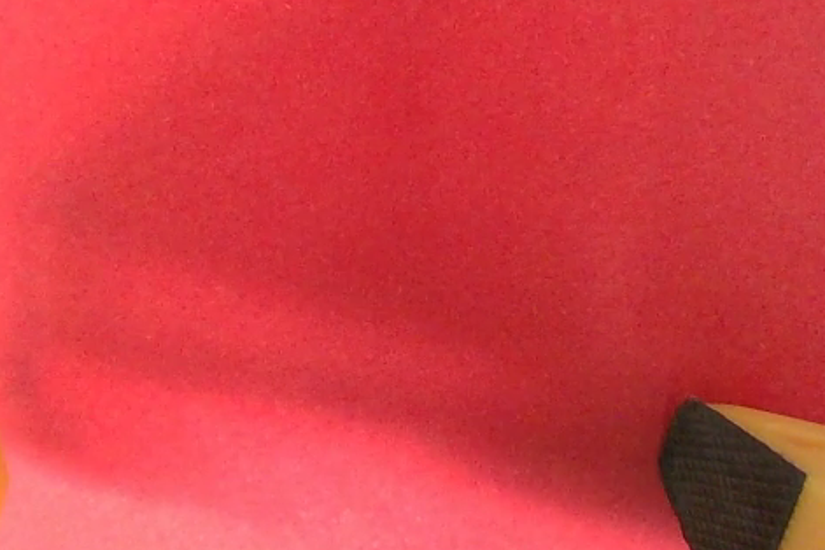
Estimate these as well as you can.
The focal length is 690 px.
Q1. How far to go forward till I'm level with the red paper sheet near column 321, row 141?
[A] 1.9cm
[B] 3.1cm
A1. [A] 1.9cm

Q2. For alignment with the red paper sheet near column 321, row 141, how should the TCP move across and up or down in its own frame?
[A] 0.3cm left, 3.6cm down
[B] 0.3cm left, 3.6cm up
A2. [B] 0.3cm left, 3.6cm up

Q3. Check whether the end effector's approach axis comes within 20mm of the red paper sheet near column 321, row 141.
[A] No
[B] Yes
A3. [A] No

